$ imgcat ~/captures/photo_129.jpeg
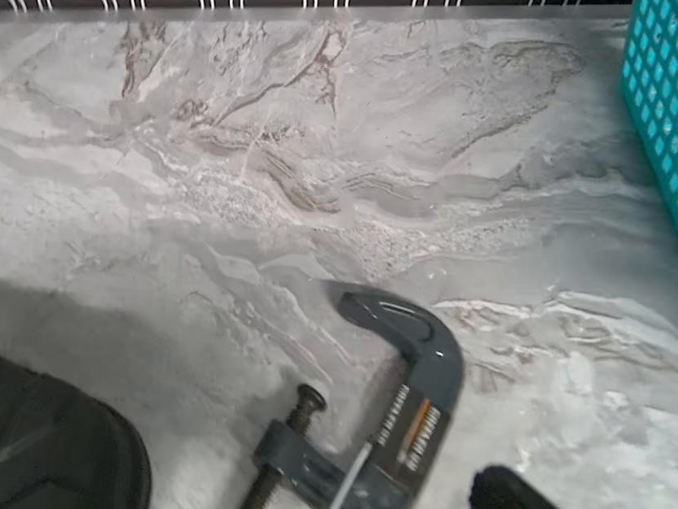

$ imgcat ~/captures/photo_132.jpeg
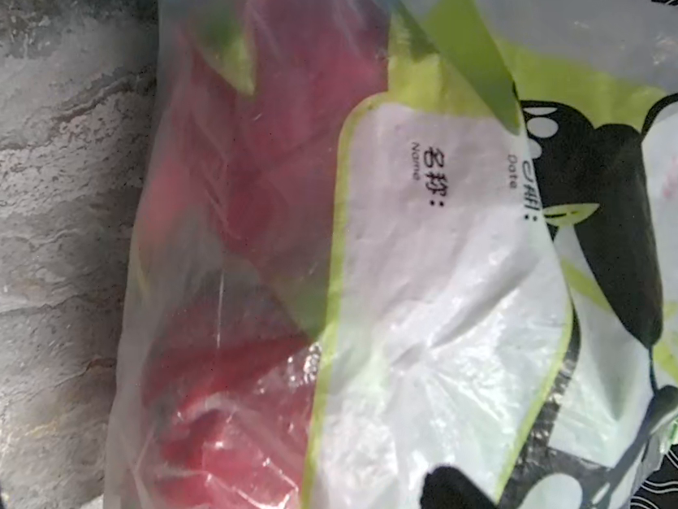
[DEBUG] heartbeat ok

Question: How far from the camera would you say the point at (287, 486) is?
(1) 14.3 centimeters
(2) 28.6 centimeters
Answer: (1) 14.3 centimeters

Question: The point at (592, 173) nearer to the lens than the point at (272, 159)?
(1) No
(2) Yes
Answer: (1) No

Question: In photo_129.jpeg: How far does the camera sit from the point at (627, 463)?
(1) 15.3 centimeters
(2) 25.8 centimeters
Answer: (2) 25.8 centimeters

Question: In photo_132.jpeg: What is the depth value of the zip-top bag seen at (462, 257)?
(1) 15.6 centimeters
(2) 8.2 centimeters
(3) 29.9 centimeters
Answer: (1) 15.6 centimeters

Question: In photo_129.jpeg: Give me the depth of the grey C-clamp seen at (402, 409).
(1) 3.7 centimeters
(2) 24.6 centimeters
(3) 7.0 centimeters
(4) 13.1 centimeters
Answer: (2) 24.6 centimeters

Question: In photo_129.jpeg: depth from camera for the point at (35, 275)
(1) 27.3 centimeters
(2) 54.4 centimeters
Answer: (1) 27.3 centimeters

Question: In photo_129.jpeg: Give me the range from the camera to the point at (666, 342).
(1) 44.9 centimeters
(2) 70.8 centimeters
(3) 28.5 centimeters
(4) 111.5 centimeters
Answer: (3) 28.5 centimeters

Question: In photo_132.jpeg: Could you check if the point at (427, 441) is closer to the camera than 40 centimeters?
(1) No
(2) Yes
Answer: (2) Yes

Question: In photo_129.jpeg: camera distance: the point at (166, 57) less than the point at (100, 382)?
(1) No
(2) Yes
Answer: (1) No

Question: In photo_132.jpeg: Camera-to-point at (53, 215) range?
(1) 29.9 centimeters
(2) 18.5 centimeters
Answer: (2) 18.5 centimeters

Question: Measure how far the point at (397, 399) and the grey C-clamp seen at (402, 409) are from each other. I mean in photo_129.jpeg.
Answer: 0.4 centimeters

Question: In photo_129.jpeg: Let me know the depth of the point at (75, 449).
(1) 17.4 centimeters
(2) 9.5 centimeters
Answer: (1) 17.4 centimeters

